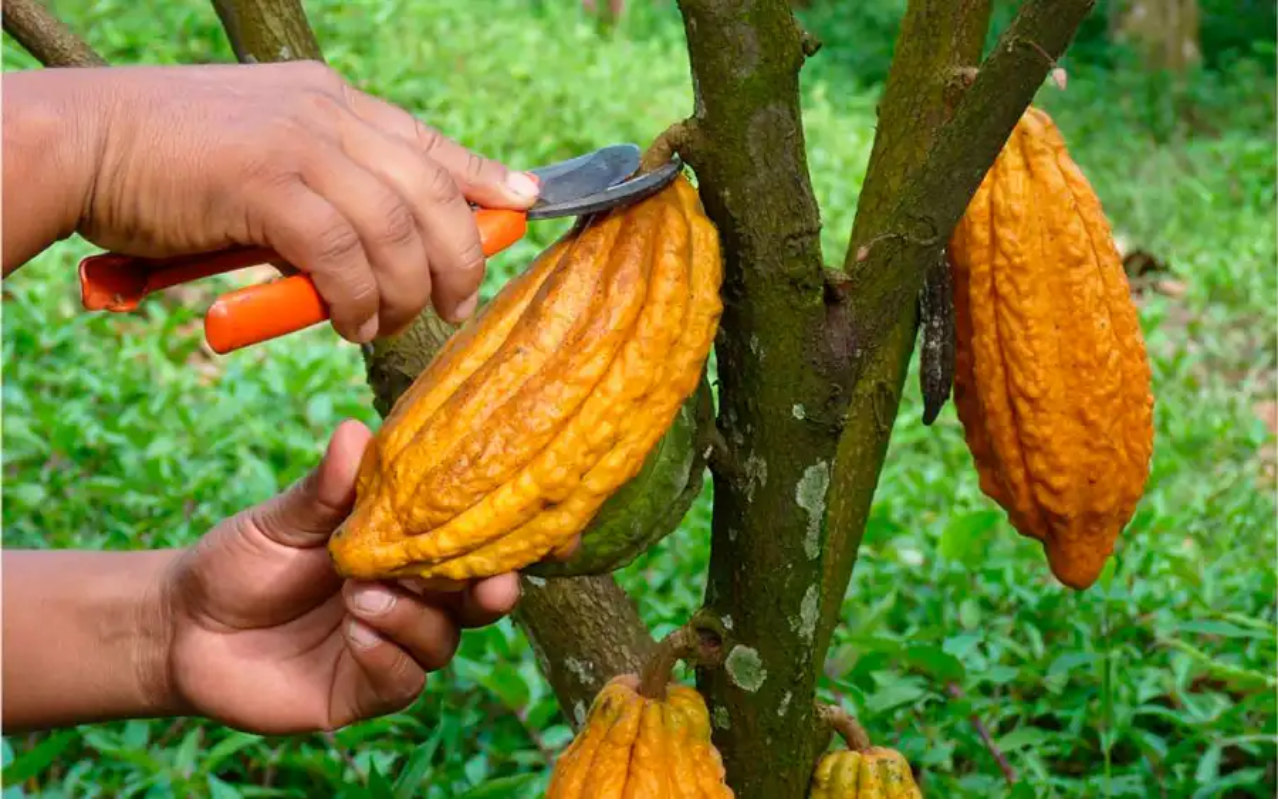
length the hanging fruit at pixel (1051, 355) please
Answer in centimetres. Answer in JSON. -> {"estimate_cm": 18.5}
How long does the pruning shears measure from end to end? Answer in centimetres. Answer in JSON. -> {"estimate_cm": 19.4}
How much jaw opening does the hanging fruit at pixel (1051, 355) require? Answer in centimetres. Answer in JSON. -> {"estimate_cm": 7.1}
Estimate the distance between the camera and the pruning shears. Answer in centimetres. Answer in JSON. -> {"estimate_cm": 71.2}
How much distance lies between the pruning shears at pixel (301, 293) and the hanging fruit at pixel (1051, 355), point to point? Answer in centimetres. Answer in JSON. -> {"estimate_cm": 31.2}
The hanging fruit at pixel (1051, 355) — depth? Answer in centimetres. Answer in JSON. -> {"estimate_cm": 88.4}
